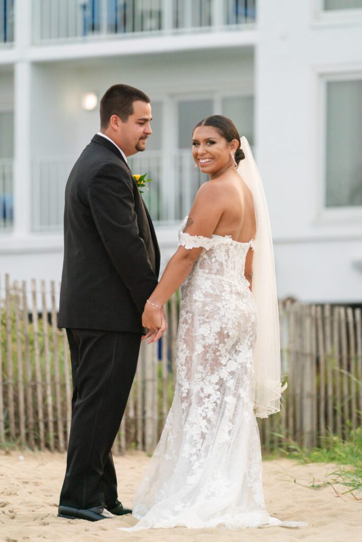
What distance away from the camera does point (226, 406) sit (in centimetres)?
871

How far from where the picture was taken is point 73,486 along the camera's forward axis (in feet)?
27.9

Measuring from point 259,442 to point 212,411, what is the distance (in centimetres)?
37

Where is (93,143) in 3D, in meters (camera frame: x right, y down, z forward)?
(-0.49, -0.71, 8.98)

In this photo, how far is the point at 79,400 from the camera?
8.59 meters

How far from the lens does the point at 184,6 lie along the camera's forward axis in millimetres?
26906

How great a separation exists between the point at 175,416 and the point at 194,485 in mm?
589

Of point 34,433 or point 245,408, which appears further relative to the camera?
point 34,433

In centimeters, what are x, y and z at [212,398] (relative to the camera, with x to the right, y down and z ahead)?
(17, 69, 871)

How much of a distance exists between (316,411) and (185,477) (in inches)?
297

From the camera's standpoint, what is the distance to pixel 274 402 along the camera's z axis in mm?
9508

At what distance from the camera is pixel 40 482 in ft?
37.3

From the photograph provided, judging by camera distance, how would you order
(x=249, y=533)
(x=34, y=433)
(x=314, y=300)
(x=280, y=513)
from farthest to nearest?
(x=314, y=300)
(x=34, y=433)
(x=280, y=513)
(x=249, y=533)

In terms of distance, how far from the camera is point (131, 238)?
8453mm

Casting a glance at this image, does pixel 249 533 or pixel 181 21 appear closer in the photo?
pixel 249 533

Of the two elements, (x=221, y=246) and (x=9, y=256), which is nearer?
(x=221, y=246)

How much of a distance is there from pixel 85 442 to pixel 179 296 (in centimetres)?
896

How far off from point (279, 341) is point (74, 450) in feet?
5.90

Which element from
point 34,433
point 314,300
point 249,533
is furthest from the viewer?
point 314,300

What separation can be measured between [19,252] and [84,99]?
369 centimetres

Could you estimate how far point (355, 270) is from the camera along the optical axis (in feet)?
78.3

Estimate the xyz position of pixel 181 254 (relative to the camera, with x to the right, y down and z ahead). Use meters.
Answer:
(0.00, -0.09, 8.62)

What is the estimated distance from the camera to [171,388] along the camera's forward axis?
1543 cm
